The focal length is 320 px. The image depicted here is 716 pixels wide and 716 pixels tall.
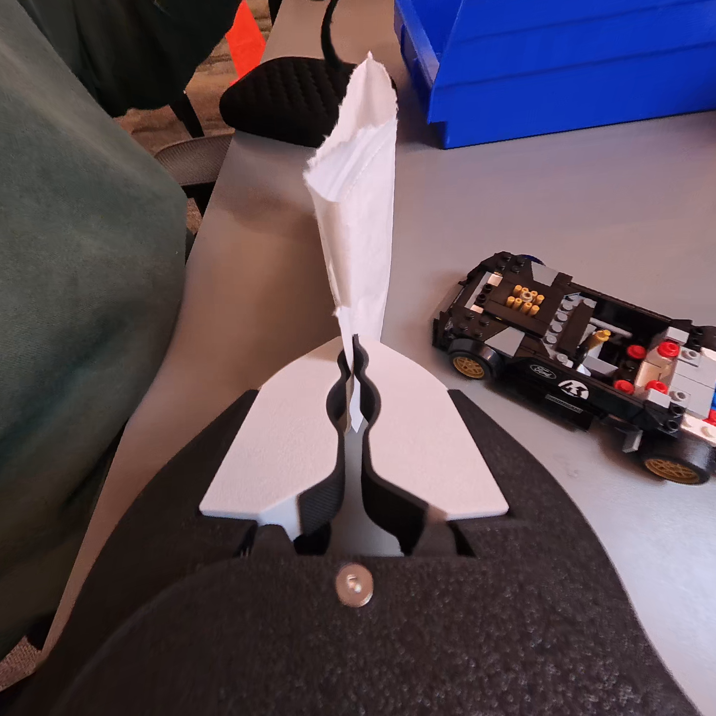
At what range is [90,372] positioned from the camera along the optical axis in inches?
6.67

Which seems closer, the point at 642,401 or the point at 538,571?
the point at 538,571

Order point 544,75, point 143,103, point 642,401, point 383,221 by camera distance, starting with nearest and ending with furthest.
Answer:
point 383,221 → point 642,401 → point 544,75 → point 143,103

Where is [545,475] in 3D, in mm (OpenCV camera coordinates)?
(41, 26, 71)

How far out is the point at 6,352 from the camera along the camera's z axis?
13.5 cm

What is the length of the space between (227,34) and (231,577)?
2.534 meters

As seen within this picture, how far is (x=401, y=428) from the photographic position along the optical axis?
83mm

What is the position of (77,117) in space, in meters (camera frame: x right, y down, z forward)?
(-0.164, -0.141, 0.185)

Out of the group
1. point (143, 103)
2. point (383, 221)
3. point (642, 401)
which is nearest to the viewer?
point (383, 221)

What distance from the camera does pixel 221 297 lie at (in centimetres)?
23.3

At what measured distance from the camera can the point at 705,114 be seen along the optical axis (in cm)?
28.1

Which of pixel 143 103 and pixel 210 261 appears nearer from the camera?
pixel 210 261

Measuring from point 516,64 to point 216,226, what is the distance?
10.15 inches

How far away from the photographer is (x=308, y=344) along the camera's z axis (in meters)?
0.208

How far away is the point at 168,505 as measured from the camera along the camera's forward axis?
64 mm

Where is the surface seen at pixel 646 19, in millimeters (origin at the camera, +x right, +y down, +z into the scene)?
(192, -226, 217)

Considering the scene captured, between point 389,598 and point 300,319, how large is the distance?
0.609 ft

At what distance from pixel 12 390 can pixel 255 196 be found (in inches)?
8.79

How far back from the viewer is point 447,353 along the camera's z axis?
0.178 m

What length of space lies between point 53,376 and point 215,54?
3166 millimetres

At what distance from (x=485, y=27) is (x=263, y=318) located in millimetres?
240

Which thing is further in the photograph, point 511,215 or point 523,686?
point 511,215

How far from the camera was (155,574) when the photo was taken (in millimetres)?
54
